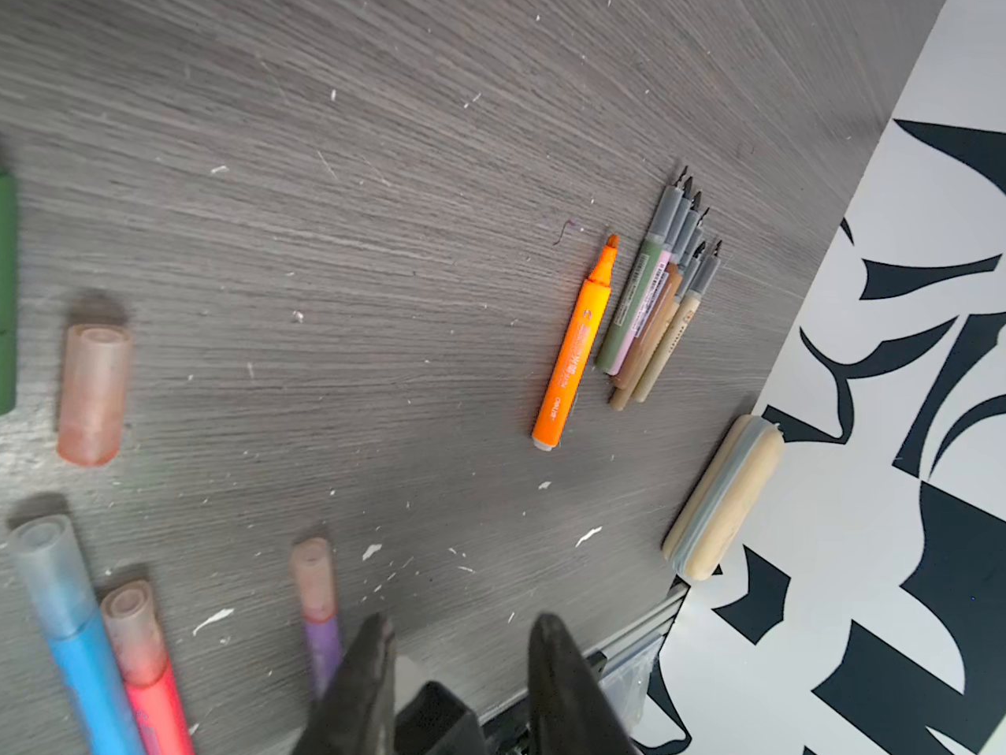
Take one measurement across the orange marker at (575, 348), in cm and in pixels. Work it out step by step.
True size: about 12.2 cm
Opposite edges: (542, 449), (614, 235)
Apparent size = sqrt((614 - 542)^2 + (449 - 235)^2) = 226 px
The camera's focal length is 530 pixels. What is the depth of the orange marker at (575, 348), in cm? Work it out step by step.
Distance from the camera = focal length * true size / apparent size = 530 * 12.2 / 226 = 28.6 cm
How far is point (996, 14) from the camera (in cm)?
53.2
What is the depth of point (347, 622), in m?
0.28
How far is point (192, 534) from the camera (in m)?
0.20
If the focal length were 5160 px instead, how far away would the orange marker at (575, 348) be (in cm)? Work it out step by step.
Distance from the camera = focal length * true size / apparent size = 5160 * 12.2 / 226 = 278.5 cm
